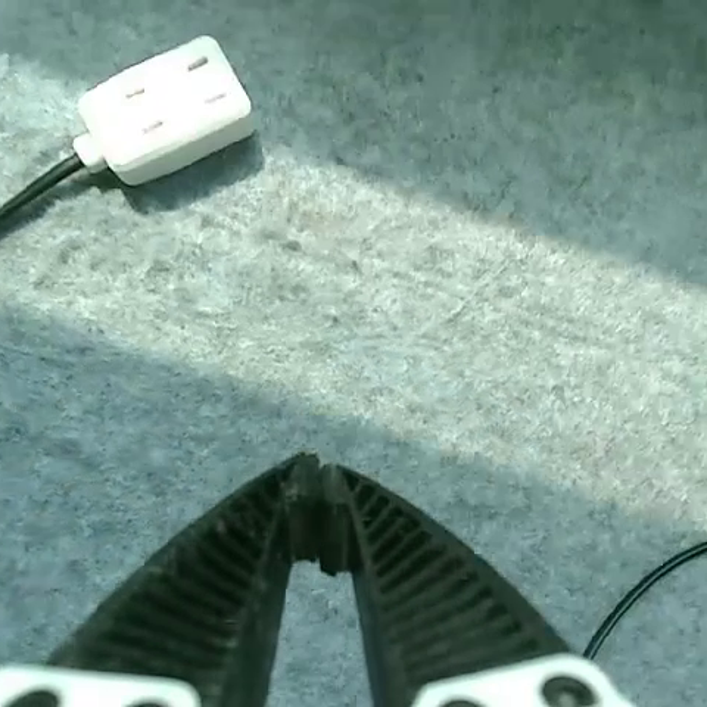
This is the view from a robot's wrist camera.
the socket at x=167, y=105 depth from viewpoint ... 0.209m
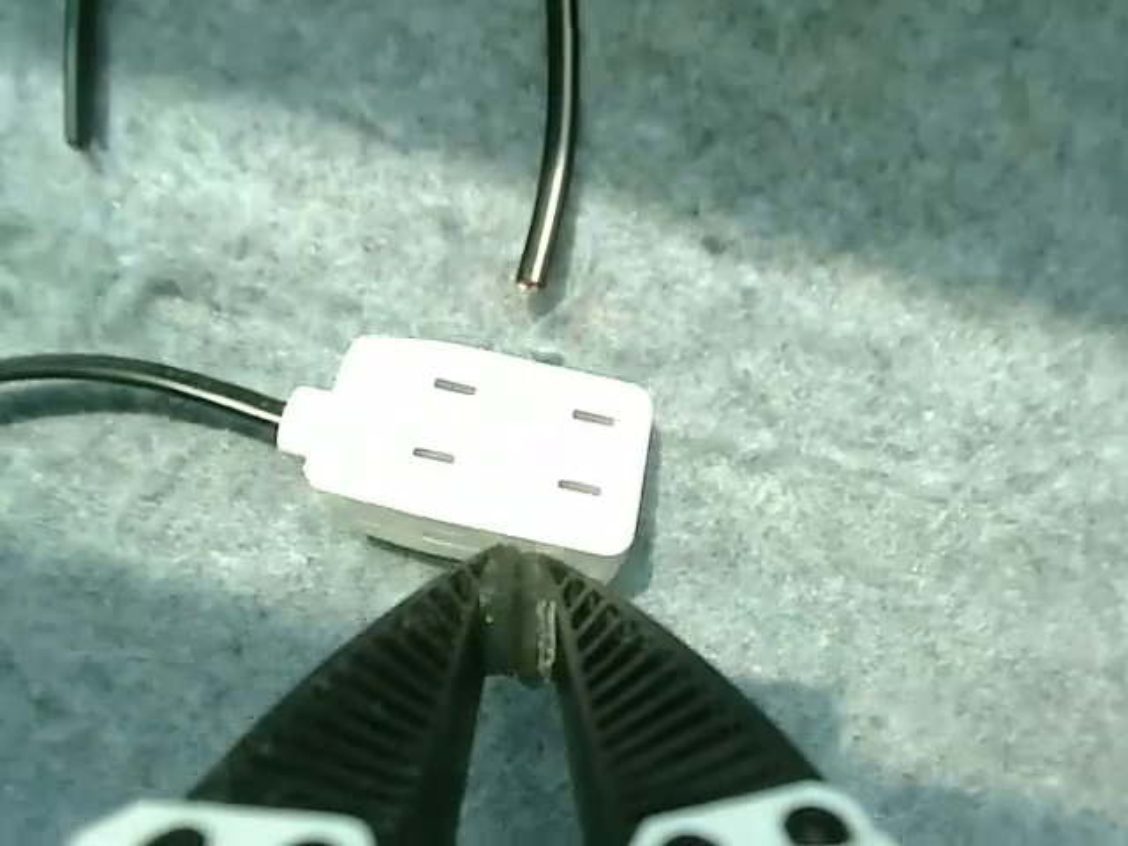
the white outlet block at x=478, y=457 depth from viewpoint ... 0.126m
